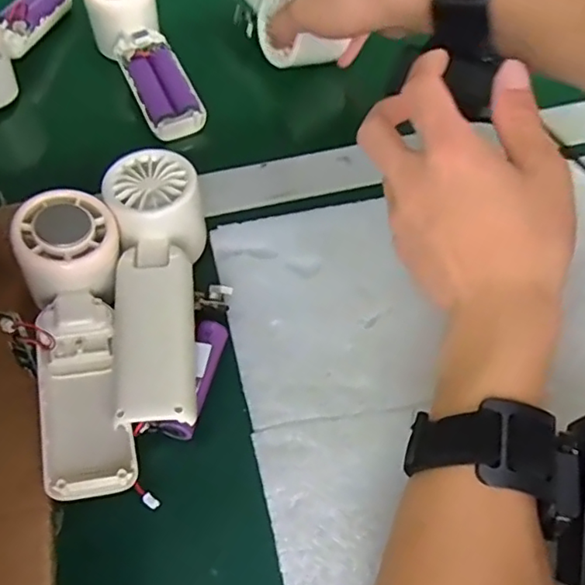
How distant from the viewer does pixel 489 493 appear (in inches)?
8.40

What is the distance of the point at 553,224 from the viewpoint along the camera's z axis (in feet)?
0.860

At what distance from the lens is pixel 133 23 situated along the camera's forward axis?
0.466 meters

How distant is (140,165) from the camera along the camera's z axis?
34.0 centimetres

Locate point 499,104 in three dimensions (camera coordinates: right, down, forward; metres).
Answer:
(0.095, -0.086, 0.288)

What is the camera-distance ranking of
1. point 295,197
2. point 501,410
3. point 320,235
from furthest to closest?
point 295,197 > point 320,235 > point 501,410

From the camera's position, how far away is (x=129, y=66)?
45.8cm

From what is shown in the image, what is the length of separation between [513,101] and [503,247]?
7.4 cm

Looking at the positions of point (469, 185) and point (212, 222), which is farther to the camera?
point (212, 222)

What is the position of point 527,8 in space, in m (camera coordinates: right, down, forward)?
(0.121, -0.146, 0.331)

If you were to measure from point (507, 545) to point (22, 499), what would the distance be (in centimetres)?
21.9

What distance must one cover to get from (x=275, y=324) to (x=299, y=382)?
0.130ft

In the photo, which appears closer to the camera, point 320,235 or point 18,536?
point 18,536

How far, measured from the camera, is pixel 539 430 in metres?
0.225

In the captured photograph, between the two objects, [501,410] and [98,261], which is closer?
[501,410]

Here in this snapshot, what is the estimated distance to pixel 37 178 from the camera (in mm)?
506

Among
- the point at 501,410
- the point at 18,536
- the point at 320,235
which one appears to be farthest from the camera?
the point at 320,235

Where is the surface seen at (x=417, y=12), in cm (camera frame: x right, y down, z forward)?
(7.3, -16.4, 37.1)

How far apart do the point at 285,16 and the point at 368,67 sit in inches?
4.21

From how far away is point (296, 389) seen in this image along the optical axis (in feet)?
0.991

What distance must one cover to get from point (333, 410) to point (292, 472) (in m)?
0.039

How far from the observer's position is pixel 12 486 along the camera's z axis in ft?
0.887

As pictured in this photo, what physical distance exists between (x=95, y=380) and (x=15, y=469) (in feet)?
0.196
